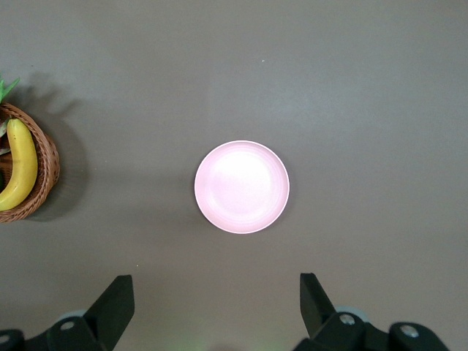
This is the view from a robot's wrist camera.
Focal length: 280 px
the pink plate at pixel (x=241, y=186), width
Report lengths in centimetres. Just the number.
19.9
